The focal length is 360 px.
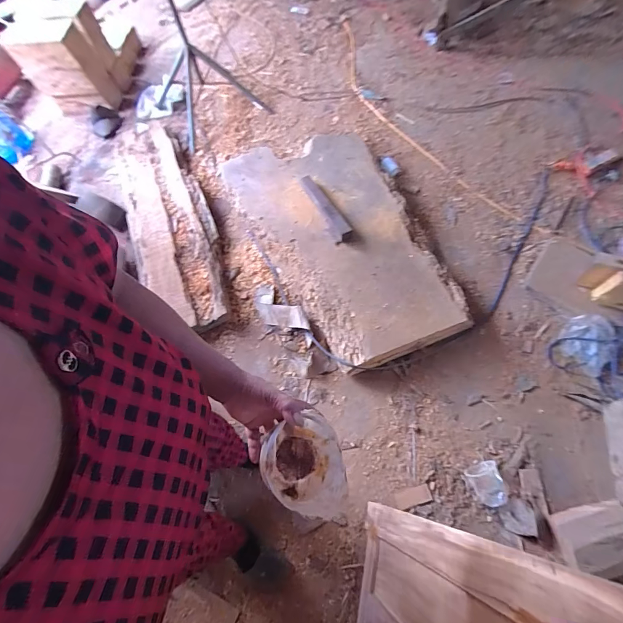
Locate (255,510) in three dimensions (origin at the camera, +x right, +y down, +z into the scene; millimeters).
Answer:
(-174, 617, 1110)

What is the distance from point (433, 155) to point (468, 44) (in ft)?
3.08

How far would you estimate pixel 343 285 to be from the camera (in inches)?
51.58

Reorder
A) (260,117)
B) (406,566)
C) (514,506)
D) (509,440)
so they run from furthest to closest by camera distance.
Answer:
(260,117) → (509,440) → (514,506) → (406,566)

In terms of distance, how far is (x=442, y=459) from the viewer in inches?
44.17

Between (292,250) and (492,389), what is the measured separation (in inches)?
34.29

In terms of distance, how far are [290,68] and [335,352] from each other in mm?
1877

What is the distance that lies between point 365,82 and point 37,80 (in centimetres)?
186.2

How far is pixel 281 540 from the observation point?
1.06m

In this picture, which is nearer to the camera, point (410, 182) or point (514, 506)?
point (514, 506)

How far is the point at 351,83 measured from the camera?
80.60 inches

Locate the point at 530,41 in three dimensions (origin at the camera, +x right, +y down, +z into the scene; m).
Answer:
(1.303, -1.603, 2.128)

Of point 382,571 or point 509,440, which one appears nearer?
point 382,571

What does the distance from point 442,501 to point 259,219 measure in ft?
3.95

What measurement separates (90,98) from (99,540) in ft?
8.58

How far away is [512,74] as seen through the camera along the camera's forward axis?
2.01 meters

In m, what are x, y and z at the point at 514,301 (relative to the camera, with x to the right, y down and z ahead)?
(0.761, -0.036, 1.340)

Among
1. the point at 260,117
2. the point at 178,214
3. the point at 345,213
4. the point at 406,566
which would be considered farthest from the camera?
the point at 260,117

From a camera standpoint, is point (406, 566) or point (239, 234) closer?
point (406, 566)

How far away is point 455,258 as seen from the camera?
4.751 feet

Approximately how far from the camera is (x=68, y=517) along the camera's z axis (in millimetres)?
192

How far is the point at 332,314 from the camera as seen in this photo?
1270 mm

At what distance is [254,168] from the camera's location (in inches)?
65.64
